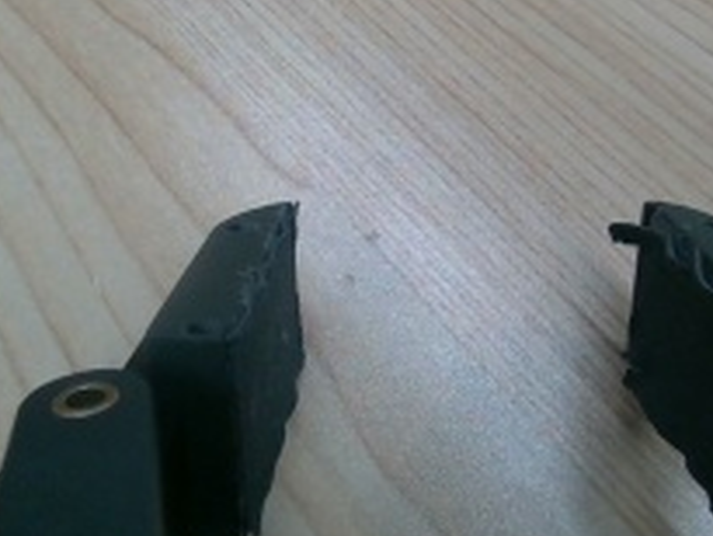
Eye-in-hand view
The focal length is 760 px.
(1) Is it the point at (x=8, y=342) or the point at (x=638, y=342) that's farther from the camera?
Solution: The point at (x=8, y=342)
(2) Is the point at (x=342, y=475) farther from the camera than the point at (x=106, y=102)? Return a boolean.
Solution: False
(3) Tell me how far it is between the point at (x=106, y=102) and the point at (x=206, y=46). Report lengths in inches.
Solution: About 0.8 inches
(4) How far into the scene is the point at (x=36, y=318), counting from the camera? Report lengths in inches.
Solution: About 4.6 inches
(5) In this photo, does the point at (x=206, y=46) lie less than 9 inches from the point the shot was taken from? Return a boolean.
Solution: True
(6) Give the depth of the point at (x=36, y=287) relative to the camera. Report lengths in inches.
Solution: About 4.7 inches
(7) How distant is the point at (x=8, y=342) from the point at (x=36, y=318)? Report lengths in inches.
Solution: About 0.2 inches
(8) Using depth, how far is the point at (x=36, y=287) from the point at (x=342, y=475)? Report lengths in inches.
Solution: About 2.2 inches
